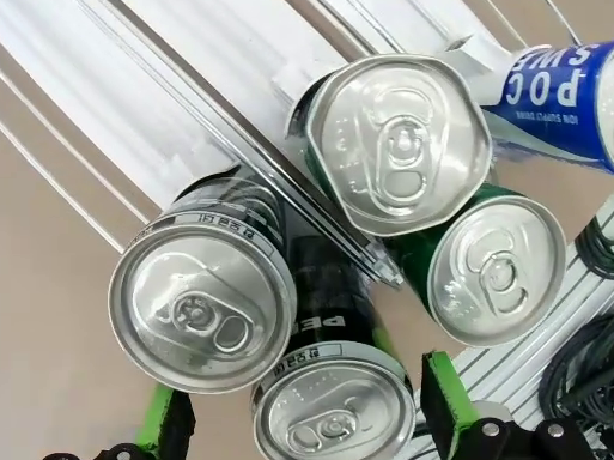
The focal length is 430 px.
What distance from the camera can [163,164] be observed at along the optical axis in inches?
9.47

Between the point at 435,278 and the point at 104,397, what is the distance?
0.275 m

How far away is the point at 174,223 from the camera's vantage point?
0.369ft

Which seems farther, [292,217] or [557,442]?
[292,217]

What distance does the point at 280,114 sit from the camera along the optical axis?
0.780 feet

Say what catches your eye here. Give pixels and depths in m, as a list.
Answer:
- black Pepsi can (333, 417): 0.128 m

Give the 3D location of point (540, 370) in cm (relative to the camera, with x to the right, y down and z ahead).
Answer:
(30.0, 18.0, 48.3)

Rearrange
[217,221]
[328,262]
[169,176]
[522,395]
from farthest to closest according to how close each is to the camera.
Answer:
[522,395] → [169,176] → [328,262] → [217,221]

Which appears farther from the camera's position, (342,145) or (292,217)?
(292,217)

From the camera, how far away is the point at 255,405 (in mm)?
130

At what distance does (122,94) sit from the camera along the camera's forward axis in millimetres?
229

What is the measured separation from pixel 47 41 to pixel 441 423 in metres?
0.283

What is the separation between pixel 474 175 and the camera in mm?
115

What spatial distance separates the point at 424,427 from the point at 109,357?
0.377 m

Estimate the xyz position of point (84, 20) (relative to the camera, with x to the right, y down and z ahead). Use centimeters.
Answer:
(-13.3, -12.5, 21.5)

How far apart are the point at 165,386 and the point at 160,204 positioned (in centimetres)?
14.4

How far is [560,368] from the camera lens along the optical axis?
0.466 meters

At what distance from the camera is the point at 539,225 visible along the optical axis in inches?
4.86
